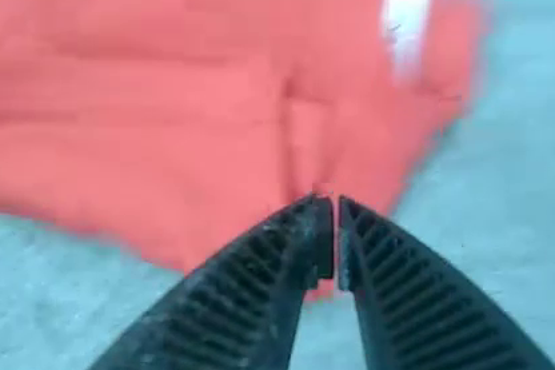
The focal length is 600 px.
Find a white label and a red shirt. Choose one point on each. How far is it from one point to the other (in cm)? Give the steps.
White label: at (410, 14), depth ~ 23.1 cm
Red shirt: at (204, 100), depth ~ 21.6 cm
Difference across the image ~ 8.2 cm
Depth difference = 23.1 - 21.6 = 1.5 cm
Distance = sqrt(difference across the image**2 + depth difference**2) = sqrt(8.2**2 + 1.5**2) = 8.3 cm
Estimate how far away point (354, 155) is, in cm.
23.2
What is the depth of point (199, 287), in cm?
10.1
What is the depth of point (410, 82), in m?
0.235
